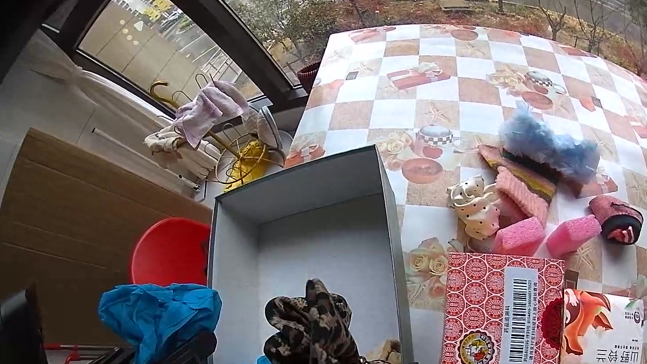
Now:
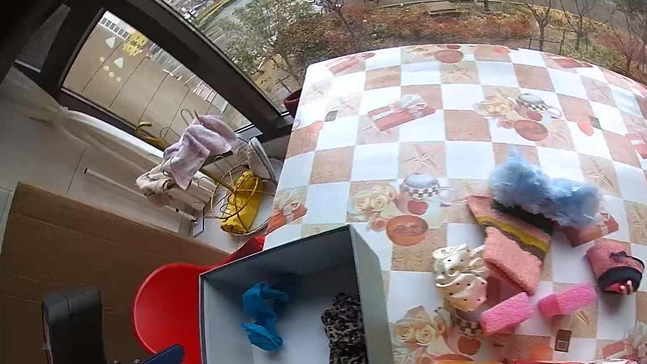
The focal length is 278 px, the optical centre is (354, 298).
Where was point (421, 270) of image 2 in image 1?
[435, 205]
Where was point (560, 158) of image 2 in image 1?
[563, 125]
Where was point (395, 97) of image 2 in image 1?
[413, 63]
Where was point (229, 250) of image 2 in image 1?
hidden
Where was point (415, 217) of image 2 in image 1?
[430, 160]
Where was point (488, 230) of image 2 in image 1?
[499, 168]
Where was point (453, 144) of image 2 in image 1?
[466, 104]
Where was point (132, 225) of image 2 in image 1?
[138, 180]
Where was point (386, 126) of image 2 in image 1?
[404, 86]
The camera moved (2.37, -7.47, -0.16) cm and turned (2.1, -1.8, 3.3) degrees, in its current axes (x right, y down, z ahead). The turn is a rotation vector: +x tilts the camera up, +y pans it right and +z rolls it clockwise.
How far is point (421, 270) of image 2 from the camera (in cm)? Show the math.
In image 1: (435, 205)
Lens distortion: too large to triangulate
Depth by eye ≈ 31.7 cm
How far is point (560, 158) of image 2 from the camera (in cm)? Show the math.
In image 1: (563, 125)
Lens distortion: too large to triangulate
Depth by eye ≈ 26.4 cm
